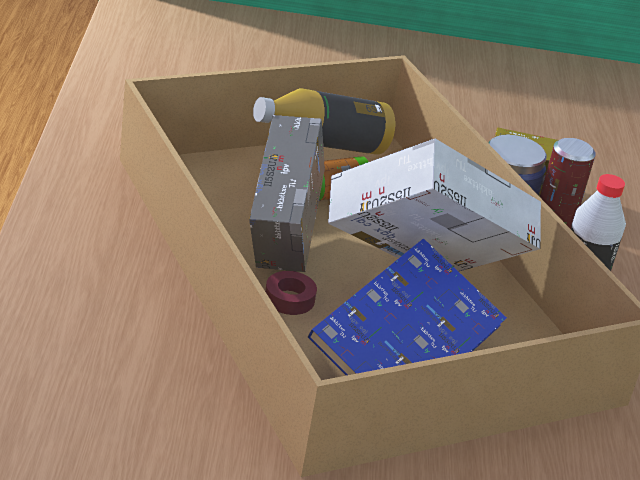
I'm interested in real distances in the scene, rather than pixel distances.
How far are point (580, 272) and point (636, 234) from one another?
28.8 cm

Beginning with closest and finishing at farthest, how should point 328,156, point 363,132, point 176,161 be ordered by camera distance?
point 176,161, point 363,132, point 328,156

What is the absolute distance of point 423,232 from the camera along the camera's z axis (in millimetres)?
1547

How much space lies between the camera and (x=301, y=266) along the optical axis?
63.64 inches

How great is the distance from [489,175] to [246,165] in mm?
409

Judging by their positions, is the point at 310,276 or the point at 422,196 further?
the point at 310,276

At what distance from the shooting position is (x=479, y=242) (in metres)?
1.563

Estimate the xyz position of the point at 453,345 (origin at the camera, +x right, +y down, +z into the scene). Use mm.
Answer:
(145, 114, 1484)

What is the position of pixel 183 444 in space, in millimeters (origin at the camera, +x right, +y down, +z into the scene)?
(-137, 205, 1375)

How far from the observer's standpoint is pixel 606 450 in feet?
4.777

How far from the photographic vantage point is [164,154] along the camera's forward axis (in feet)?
5.310

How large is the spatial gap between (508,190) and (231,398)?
0.393 meters

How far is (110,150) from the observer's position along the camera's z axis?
5.925ft

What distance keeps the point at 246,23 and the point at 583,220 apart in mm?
782

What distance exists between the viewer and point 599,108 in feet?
6.883

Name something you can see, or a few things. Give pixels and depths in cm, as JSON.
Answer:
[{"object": "bottle", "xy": [337, 118], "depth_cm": 168.8}]

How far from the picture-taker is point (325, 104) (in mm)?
1683

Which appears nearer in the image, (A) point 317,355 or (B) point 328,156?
(A) point 317,355
